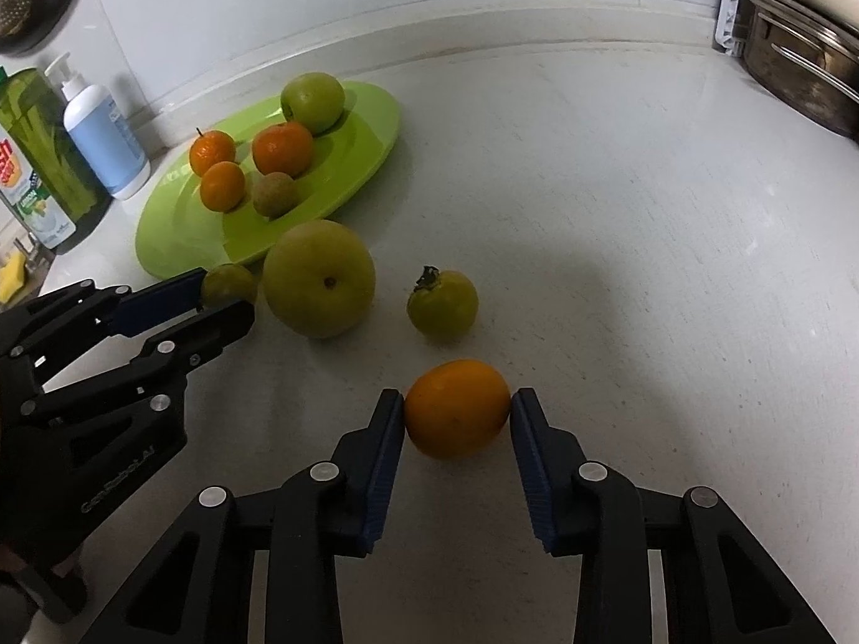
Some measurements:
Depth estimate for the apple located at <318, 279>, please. 13.9 centimetres
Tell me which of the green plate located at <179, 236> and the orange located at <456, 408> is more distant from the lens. the green plate
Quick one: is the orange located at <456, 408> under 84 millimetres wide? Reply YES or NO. YES
